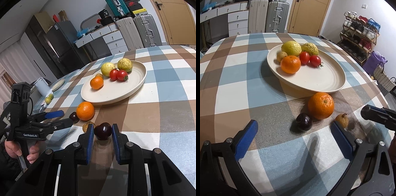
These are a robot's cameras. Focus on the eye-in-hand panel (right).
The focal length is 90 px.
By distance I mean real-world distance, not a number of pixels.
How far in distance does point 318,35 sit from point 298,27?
2.128ft

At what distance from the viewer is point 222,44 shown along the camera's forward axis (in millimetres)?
235

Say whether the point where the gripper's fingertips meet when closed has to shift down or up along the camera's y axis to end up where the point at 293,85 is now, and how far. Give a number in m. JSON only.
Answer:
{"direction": "up", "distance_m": 0.050}

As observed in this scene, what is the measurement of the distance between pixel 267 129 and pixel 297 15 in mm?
2395

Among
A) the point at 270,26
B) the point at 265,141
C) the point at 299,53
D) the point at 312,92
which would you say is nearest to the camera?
the point at 265,141

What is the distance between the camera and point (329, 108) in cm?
12.9

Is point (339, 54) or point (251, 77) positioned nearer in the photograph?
point (251, 77)

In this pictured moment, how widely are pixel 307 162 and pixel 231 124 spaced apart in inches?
4.81

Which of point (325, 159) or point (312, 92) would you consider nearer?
point (325, 159)

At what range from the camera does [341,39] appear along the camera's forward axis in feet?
4.879

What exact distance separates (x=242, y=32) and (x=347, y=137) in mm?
1771

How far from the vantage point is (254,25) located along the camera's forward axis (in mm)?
1043

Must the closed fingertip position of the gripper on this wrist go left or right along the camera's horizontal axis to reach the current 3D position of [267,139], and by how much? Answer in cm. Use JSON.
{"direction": "left", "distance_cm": 3.6}

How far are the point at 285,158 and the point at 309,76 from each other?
6.80 inches

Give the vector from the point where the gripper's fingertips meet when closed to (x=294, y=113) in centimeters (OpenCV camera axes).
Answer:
(0.1, -0.5, 1.5)

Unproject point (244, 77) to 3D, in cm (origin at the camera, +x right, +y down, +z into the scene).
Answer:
(-10.8, -4.0, 16.5)

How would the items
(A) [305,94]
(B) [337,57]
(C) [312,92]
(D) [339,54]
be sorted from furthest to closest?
1. (D) [339,54]
2. (B) [337,57]
3. (A) [305,94]
4. (C) [312,92]

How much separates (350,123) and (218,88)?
0.276m

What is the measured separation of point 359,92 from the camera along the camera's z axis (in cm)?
23.6

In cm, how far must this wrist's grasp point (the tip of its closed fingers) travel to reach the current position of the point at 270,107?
4.3

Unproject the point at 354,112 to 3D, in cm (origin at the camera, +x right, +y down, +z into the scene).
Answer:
(12.9, 3.4, 18.1)

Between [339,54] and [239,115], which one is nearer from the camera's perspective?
[239,115]

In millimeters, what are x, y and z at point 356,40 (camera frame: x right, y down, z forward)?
(1031, -965, 1129)

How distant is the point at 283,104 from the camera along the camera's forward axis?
15.3cm

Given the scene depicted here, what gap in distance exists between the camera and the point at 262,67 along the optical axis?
19.5 cm

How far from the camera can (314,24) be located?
184.9 cm

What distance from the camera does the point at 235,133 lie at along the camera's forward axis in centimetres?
10.2
